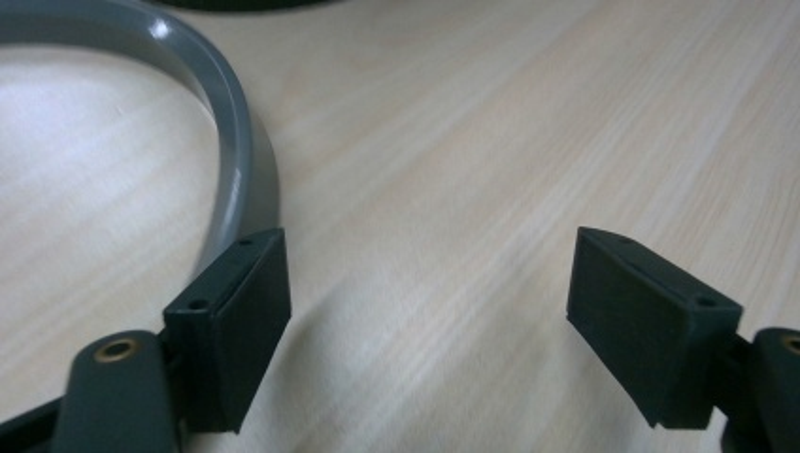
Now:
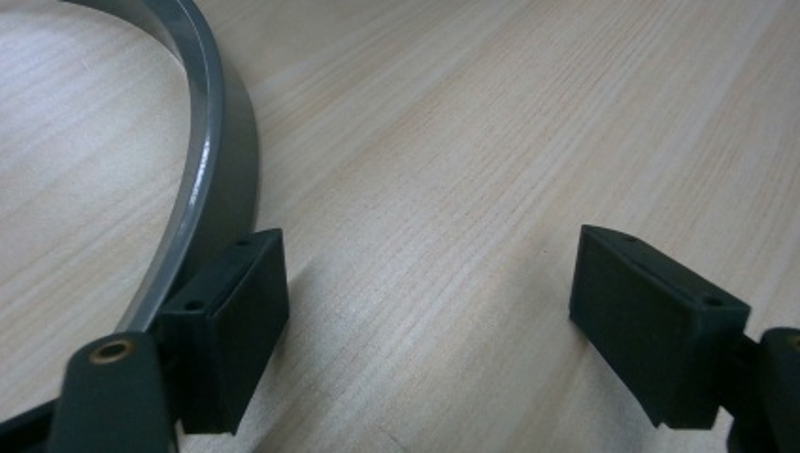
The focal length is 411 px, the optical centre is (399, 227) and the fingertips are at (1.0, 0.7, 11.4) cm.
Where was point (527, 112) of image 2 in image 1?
[529, 162]
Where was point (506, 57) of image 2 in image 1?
[510, 110]
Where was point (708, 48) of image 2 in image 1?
[696, 105]
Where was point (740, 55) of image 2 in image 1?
[726, 113]
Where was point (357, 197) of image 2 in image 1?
[371, 238]
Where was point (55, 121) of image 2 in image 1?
[92, 164]
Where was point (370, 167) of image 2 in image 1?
[383, 210]
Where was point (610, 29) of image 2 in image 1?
[605, 86]
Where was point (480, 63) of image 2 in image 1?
[486, 114]
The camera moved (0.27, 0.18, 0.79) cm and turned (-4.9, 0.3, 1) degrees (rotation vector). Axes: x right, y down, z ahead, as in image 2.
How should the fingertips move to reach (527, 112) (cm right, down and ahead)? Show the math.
In image 1: (529, 162)
Lens distortion: small
With the camera's turn undone = (529, 162) rotated by (4.9, -0.3, -1) degrees = (527, 123)
Shift in y = 123 - 112 = 11 px
Pixels from centre = 123 - 227 = -104 px
Depth = (focal length * move down - pixels from centre * move ahead) / shift = (411 * 0.18 - (-104) * 0.79) / 11 = (73.98 - (-82.16)) / 11 = 156.14 / 11 = 14.2 cm
Right of the camera = (x - centre x) * depth / focal length = (527 - 399) * 14.2 / 411 = 4.4 cm
Down from the camera = (y - centre y) * depth / focal length = (112 - 227) * 14.2 / 411 = -4.0 cm
Offset = (right, down, depth) - fingertips = (4.4, -4.0, 14.2) - (1.0, 0.7, 11.4) = (3.4, -4.7, 2.8) cm
Would closing now pinch that exact spot? no
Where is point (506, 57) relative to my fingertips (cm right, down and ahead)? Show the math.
In image 1: (510, 110)
Lens distortion: small, but there's too little parallax to triangulate reliably
Depth by eye ~ 15.3 cm
Right of the camera = (x - centre x) * depth / focal length = (506 - 399) * 15.3 / 411 = 4.0 cm
Down from the camera = (y - centre y) * depth / focal length = (57 - 227) * 15.3 / 411 = -6.3 cm
Offset = (right, down, depth) - fingertips = (4.0, -6.3, 15.3) - (1.0, 0.7, 11.4) = (3.0, -7.0, 3.9) cm
Would closing now pinch that exact spot? no
